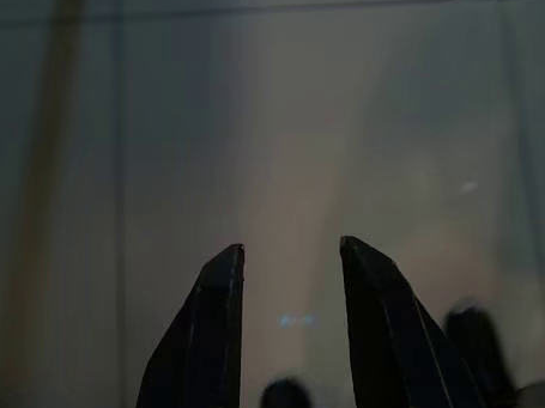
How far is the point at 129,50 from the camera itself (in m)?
0.700

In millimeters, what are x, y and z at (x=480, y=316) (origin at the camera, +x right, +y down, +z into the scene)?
(271, 147, 646)

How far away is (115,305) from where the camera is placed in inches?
25.34

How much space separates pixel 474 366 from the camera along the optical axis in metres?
0.627

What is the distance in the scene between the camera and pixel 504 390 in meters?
0.624

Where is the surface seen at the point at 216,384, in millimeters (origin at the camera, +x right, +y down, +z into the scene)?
(-8, 27, 73)

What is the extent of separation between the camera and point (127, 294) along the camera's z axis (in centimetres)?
64.5

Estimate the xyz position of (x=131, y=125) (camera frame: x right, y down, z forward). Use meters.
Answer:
(-0.202, -0.112, 0.683)

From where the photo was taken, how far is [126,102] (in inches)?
27.10

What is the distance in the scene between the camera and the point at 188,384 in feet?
0.239

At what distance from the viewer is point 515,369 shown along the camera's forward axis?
65.3 cm

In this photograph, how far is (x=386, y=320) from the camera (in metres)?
0.082

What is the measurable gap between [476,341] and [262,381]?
27.9 centimetres
